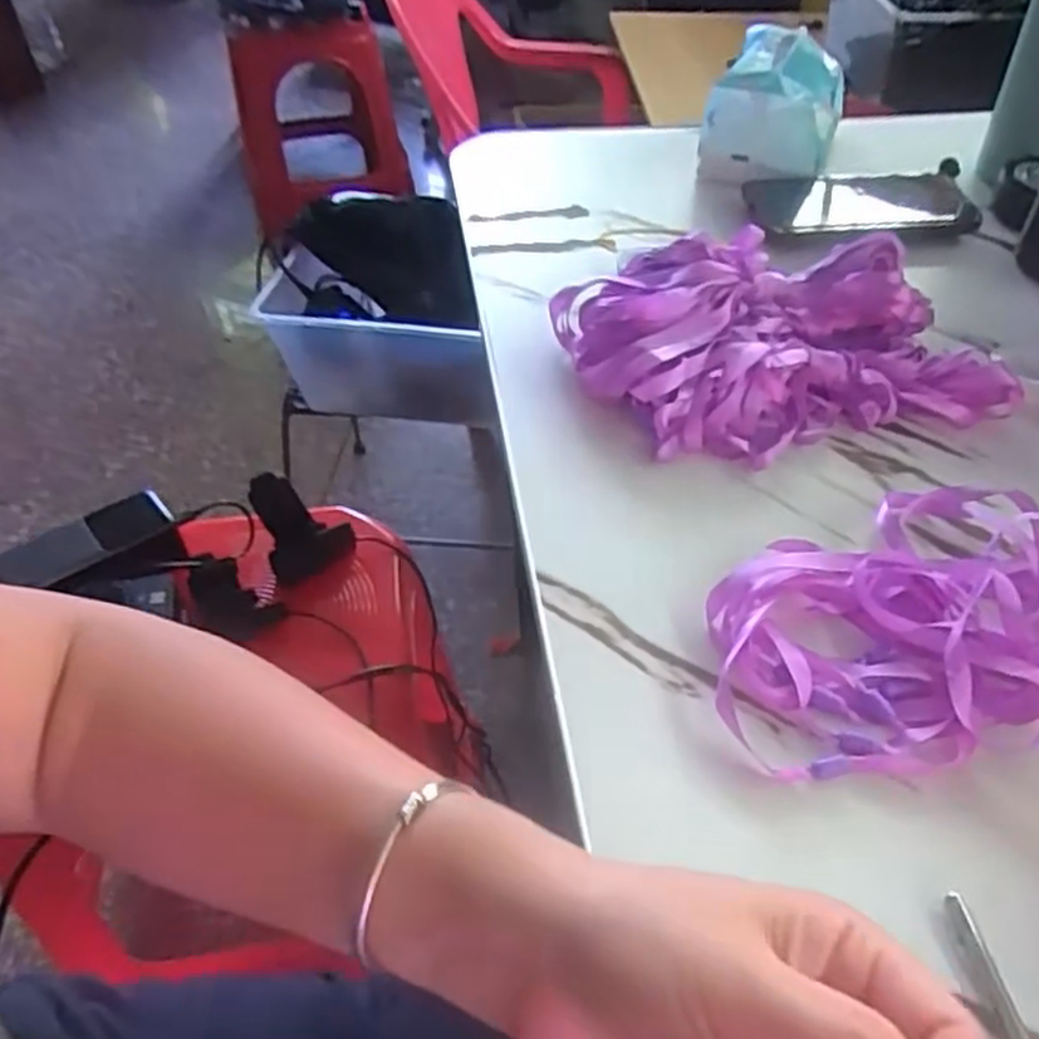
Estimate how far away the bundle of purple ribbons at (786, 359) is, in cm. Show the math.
Opposite edges: (549, 308), (1023, 395)
Actual span ~ 28.8 cm
Apparent span = sqrt((1023 - 549)**2 + (395 - 308)**2) = 482 px
Focal length ~ 880 px
Depth = focal length * actual span / apparent span = 880 * 28.8 / 482 = 52.6 cm
